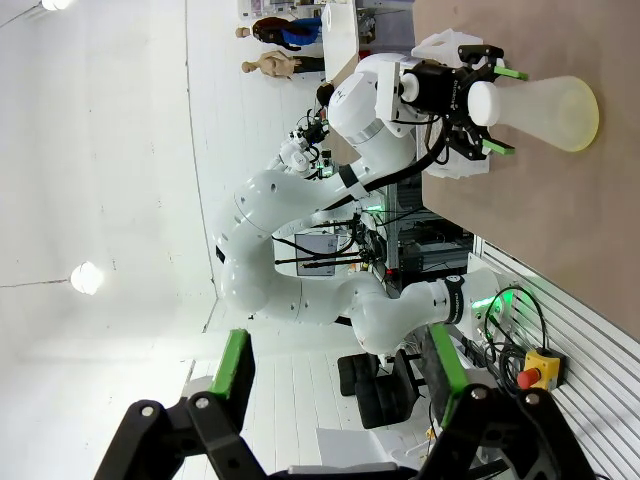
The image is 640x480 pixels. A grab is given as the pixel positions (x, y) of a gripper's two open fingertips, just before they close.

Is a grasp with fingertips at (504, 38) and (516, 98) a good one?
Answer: No

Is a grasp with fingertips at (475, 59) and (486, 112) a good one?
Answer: No

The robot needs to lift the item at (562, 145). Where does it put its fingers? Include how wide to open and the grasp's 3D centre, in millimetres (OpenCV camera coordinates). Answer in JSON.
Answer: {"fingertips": [[495, 75], [505, 135]], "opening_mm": 74, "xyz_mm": [206, -162, 364]}

